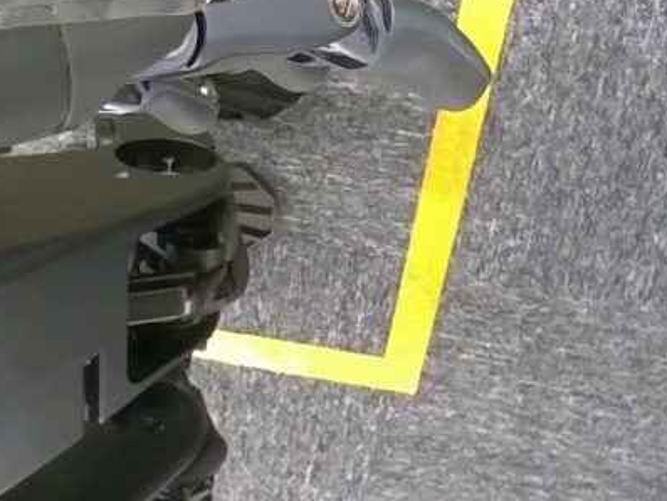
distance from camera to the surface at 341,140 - 523 mm
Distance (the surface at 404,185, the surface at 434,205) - 28 mm
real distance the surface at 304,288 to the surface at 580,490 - 326 mm
